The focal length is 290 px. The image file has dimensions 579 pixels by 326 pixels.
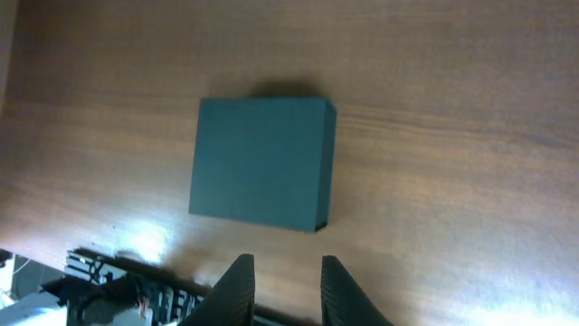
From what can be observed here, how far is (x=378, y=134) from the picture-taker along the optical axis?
0.45m

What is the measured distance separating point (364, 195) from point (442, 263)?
142 millimetres

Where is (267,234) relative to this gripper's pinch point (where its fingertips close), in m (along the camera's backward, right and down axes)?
(-0.406, -0.033, 0.088)

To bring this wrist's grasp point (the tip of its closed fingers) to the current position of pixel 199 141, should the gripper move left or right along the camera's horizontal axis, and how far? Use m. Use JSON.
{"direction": "left", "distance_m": 0.137}

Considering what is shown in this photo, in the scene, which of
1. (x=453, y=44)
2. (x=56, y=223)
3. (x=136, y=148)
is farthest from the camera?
(x=56, y=223)

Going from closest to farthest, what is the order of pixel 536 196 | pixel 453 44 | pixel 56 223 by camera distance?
pixel 536 196
pixel 453 44
pixel 56 223

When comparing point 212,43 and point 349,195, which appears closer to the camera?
point 349,195

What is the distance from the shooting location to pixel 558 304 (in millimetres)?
363

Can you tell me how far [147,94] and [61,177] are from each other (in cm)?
30.8

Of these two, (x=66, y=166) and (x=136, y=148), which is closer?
(x=136, y=148)

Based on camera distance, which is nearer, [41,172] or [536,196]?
[536,196]

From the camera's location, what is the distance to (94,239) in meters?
0.64

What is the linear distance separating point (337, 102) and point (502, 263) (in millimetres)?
319

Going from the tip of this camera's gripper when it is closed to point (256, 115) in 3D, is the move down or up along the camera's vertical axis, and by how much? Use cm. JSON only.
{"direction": "up", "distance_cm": 10.2}

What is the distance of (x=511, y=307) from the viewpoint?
0.38 metres

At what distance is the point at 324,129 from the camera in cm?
39.8

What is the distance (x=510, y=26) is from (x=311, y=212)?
0.37 m

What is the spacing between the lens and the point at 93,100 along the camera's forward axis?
667 mm

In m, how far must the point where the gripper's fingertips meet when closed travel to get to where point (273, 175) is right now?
0.32

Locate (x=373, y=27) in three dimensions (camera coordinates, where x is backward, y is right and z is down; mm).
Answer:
(-464, 137, -213)

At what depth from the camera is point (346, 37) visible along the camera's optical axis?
0.48m

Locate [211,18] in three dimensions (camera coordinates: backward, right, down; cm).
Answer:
(-57.2, -14.8, -28.1)

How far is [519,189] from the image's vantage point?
0.38 metres

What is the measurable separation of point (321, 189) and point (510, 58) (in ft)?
1.03

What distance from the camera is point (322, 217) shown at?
426 millimetres

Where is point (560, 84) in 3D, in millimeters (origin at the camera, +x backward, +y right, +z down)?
(-377, 354, -100)

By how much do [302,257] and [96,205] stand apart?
47.8 centimetres
